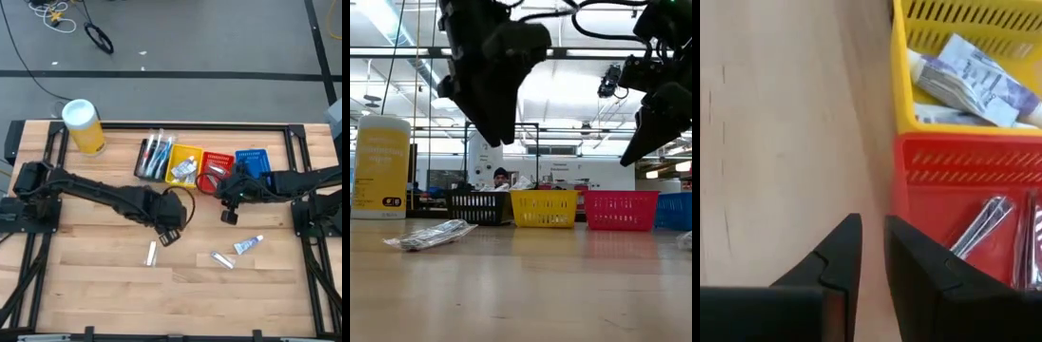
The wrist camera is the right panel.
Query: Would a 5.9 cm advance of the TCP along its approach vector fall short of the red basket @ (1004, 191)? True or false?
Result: True
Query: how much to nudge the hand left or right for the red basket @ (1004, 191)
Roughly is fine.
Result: Right: 10 cm
